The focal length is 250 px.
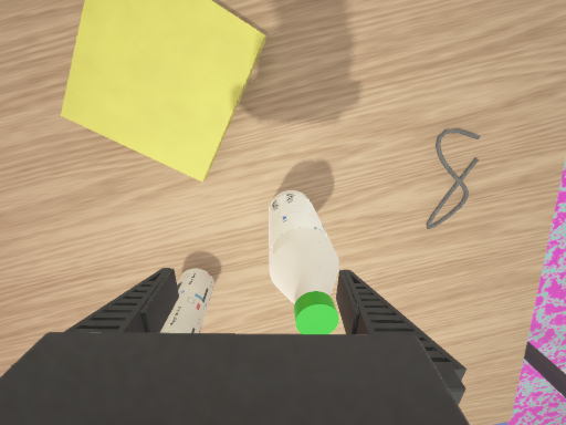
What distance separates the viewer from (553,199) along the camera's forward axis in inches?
14.77

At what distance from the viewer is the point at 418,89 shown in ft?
1.00

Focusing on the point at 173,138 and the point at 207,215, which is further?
the point at 207,215

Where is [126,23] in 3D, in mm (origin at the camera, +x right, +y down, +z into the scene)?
(-156, -188, 245)

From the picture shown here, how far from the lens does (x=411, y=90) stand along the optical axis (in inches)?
12.01

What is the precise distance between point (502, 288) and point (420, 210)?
0.24 meters

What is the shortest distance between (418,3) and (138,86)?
0.32 metres

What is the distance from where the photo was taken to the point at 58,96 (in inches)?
11.19

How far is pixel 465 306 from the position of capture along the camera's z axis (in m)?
0.45

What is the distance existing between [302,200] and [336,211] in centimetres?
7.7

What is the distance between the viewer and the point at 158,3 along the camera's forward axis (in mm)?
241

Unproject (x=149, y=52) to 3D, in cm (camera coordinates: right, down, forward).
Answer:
(-13.8, -16.6, 25.5)

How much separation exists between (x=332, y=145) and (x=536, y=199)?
1.086ft

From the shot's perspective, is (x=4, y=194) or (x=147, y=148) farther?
(x=4, y=194)

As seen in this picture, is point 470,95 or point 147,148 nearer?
point 147,148

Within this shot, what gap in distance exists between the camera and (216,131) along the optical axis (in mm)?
288

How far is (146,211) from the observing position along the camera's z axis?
34.2cm

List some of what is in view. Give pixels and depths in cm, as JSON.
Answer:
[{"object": "bottle", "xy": [303, 261], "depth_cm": 19.7}, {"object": "can", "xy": [190, 302], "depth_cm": 31.2}, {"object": "box", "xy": [161, 76], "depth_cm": 26.4}]
